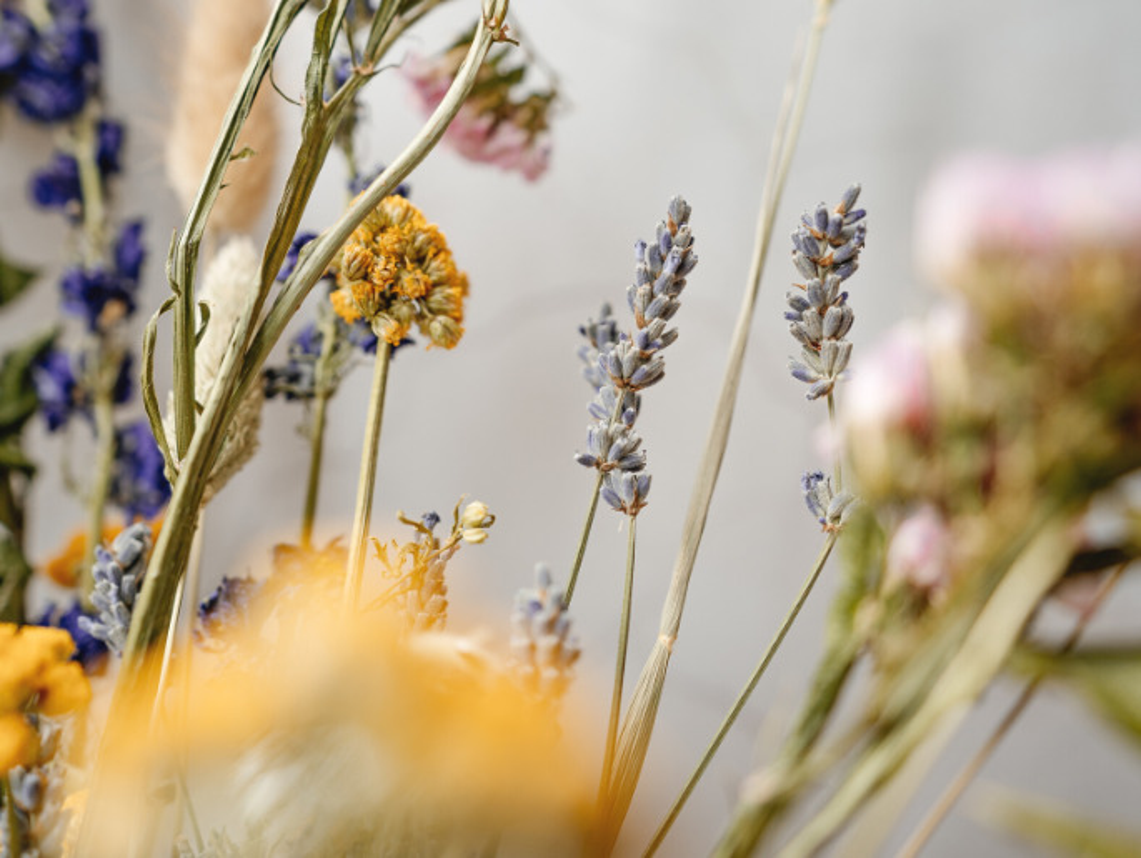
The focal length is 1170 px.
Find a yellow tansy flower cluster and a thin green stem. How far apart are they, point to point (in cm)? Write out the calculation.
Yellow tansy flower cluster: at (400, 277), depth ≈ 17.6 cm
Thin green stem: at (618, 665), depth ≈ 16.9 cm
Offset in the image plane ≈ 6.5 cm
Depth offset = 17.6 − 16.9 = 0.7 cm
Distance = √(offset in the image plane² + depth offset²) = √(6.5² + 0.7²) = 6.5 cm
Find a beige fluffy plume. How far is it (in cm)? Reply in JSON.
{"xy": [210, 354], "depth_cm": 17.8}
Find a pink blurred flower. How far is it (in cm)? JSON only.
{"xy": [485, 120], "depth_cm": 24.3}
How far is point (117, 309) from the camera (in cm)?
29.5
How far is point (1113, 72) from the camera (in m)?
0.309
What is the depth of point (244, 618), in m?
0.198
